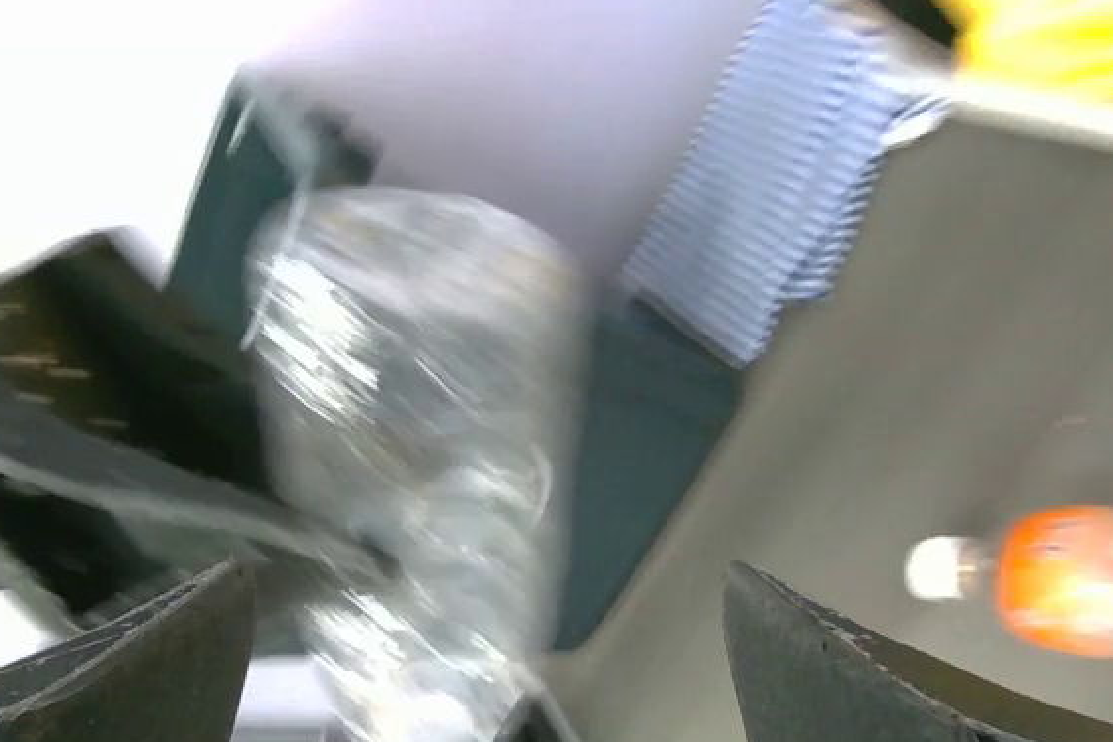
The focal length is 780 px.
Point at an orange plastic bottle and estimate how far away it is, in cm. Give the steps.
Pixel: (1058, 575)
Edges: (1023, 519), (1023, 638)
Size in the image = 638 - 519 = 119 px
Physical size ~ 5.2 cm
Distance from the camera = focal length * physical size / size in the image = 780 * 5.2 / 119 = 34.1 cm
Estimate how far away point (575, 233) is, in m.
0.69
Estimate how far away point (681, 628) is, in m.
0.55
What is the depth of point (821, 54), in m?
0.53
